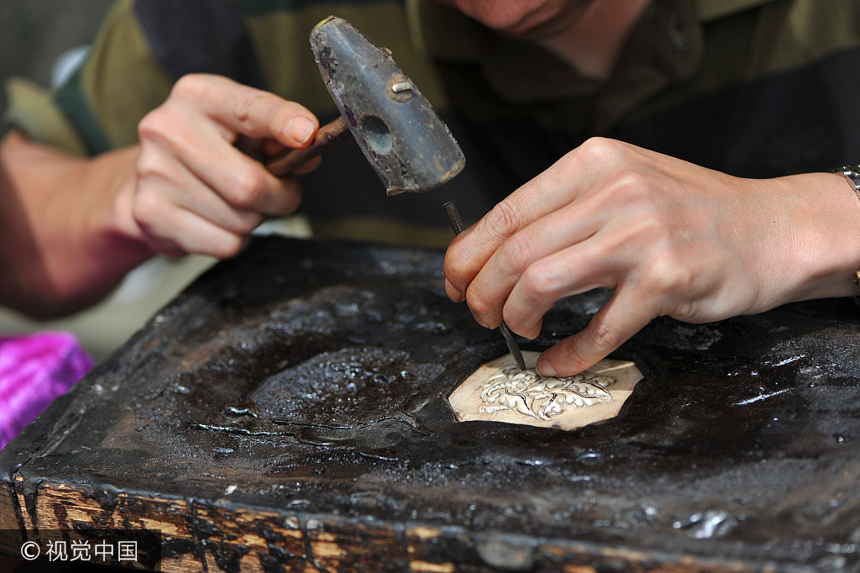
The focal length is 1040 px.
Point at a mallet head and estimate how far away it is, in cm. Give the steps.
Pixel: (385, 111)
Edges: (319, 23), (437, 185)
Span in pixels = √((437 − 319)² + (185 − 23)²) = 200 px
Physical span ≈ 10.0 cm
Depth = focal length × physical span ÷ span in pixels = 1040 × 10.0 ÷ 200 = 52.0 cm
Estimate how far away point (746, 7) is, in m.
0.745
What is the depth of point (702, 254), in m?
0.495
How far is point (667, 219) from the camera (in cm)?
48.8
